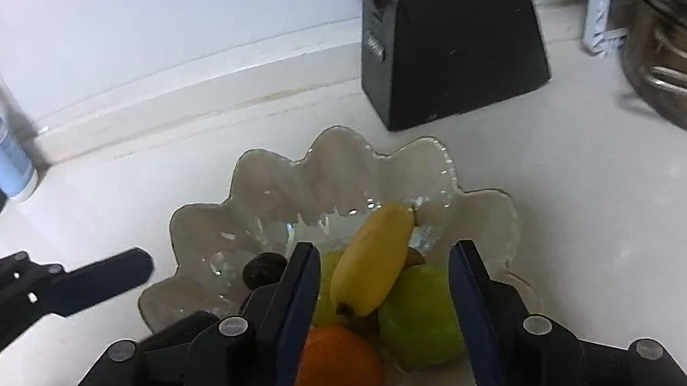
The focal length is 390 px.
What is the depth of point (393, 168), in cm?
24.2
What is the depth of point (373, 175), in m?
0.247
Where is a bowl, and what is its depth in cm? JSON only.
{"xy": [319, 198], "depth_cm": 25.4}
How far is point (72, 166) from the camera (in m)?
0.374
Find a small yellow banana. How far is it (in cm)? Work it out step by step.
Position in the image: (372, 261)
Edges: (348, 245), (399, 273)
Apparent size = sqrt((399 - 348)^2 + (273 - 245)^2) = 58 px
Actual size ≈ 2.6 cm
Depth = focal length * actual size / apparent size = 390 * 2.6 / 58 = 17.5 cm
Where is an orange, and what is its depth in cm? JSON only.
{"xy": [340, 374], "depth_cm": 15.2}
